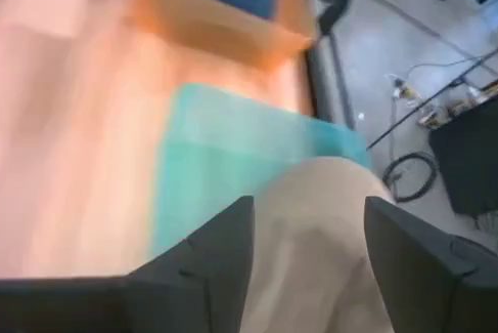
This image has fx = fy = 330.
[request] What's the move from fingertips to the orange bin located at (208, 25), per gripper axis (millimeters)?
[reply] 83 mm left, 59 mm up, 244 mm forward.
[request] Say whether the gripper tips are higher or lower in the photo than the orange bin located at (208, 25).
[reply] Lower.
